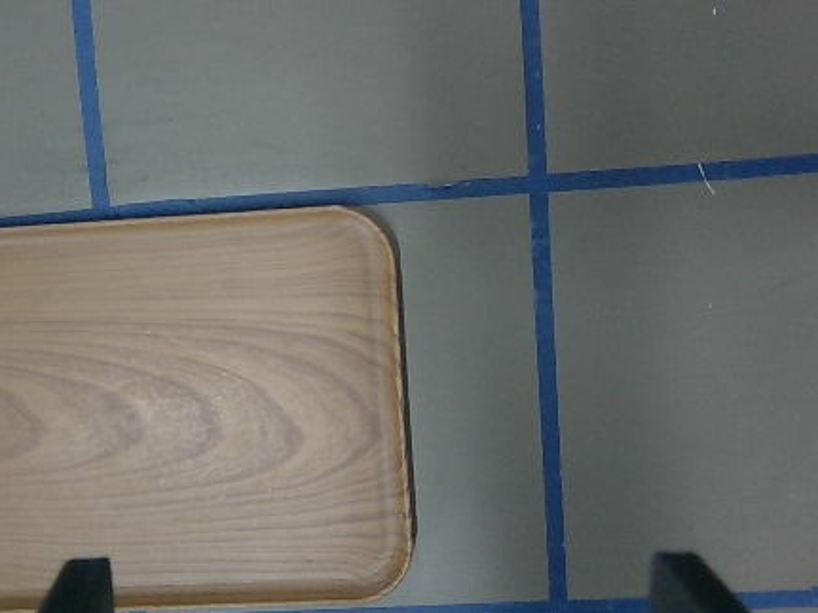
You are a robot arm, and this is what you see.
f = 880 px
Q1. does the tray at (x=160, y=395) fall within 10 cm of gripper tips
A1. No.

